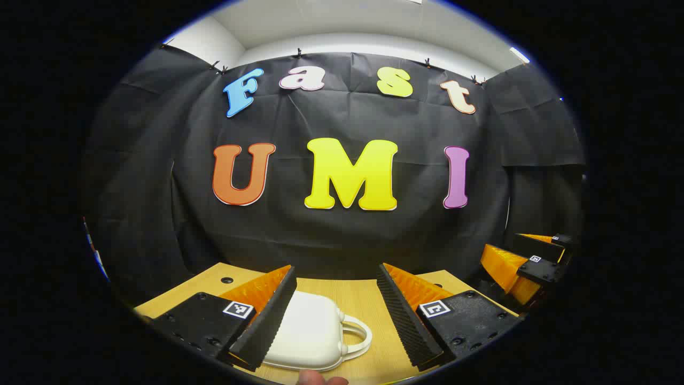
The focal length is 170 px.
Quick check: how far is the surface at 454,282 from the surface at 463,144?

73.1 centimeters

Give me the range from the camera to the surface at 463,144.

64.3 centimeters

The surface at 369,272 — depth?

65.0 centimeters

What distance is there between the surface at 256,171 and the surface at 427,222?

73.8 centimeters

